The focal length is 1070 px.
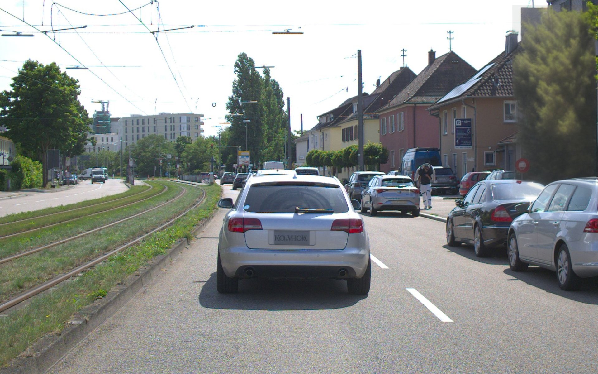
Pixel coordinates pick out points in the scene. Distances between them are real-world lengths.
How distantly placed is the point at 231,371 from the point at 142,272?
6.14 metres

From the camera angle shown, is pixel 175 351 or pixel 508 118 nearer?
pixel 175 351

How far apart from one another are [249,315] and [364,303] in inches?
67.8

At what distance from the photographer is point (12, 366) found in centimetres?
738

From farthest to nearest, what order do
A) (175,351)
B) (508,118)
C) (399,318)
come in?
(508,118) → (399,318) → (175,351)

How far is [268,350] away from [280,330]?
1.06 m

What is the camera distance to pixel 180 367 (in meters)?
8.16

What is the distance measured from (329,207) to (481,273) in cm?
502

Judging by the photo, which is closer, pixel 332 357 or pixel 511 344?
pixel 332 357

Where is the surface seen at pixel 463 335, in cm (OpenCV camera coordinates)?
(156, 141, 998)

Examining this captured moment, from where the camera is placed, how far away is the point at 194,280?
48.1 ft

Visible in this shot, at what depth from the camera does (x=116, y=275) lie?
1350 centimetres

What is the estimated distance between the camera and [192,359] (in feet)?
28.0

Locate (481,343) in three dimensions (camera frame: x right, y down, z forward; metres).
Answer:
(1.64, 1.42, 9.54)

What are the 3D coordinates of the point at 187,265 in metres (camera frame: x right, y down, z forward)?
(-1.73, 1.28, 16.78)

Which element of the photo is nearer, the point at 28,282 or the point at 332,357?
the point at 332,357

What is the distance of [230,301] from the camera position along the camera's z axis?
1227 centimetres

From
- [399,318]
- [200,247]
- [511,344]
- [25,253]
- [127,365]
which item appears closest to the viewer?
[127,365]

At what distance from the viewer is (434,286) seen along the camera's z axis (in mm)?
14290

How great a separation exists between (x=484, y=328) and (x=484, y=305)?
6.20 ft

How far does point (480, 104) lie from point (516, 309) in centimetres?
5109

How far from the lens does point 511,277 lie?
15.6m

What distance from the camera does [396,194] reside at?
37.3m
